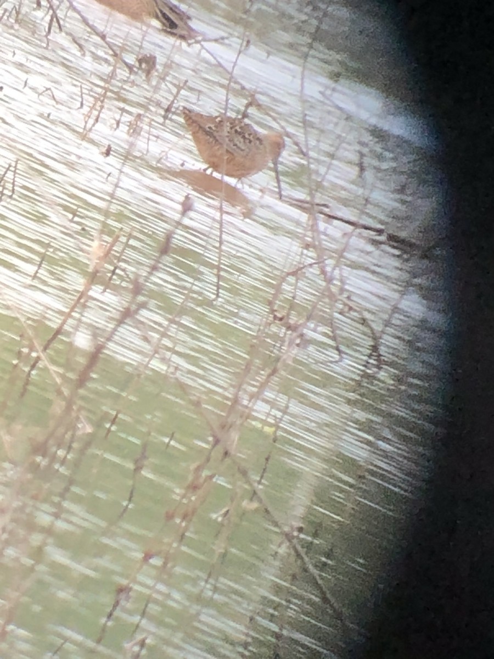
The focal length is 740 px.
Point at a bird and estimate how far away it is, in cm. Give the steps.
Pixel: (233, 144)
Edge pixels: (184, 121), (276, 164)
Span in the image = √((276 − 184)² + (164 − 121)²) = 102 px
Real span ≈ 15.5 cm
Depth = focal length × real span / span in the image = 740 × 15.5 / 102 = 112.5 cm
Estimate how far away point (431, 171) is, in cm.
118.3
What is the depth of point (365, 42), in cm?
117.6
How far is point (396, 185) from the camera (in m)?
1.174
